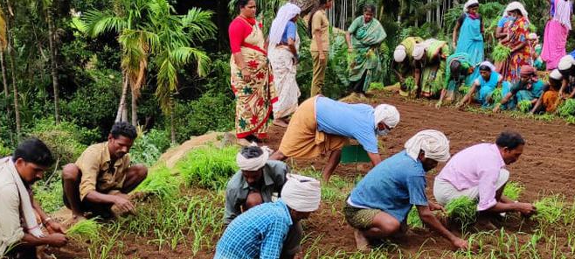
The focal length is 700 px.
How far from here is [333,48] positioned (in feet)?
37.7

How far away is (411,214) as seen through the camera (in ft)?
17.8

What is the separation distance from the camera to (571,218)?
17.3 feet

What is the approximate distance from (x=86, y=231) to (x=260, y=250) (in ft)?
5.23

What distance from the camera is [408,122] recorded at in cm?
893

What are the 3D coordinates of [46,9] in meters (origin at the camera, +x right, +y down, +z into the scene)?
(-4.03, -2.01, 12.34)

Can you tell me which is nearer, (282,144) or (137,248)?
(137,248)

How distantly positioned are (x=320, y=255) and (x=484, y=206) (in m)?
1.22

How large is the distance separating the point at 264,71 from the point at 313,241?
3005mm

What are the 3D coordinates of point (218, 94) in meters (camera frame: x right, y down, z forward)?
(-1.28, -0.65, 13.29)

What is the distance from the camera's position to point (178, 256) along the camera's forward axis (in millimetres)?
4948

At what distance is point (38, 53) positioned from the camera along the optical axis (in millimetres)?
13484

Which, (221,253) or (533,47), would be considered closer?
(221,253)

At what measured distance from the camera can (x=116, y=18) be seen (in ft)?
34.1

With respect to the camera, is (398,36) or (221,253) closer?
(221,253)

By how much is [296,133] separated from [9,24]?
23.7 feet

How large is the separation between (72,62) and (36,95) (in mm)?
920

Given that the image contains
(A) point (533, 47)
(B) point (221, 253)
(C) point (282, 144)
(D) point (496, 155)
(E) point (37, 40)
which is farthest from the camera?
(E) point (37, 40)

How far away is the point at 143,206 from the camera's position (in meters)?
5.58

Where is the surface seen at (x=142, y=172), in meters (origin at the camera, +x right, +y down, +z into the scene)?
(-1.13, 0.34, 5.62)

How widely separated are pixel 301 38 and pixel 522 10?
3.81 metres

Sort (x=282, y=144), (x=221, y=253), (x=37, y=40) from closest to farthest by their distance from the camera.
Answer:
(x=221, y=253) → (x=282, y=144) → (x=37, y=40)

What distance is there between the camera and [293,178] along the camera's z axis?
3.97 metres
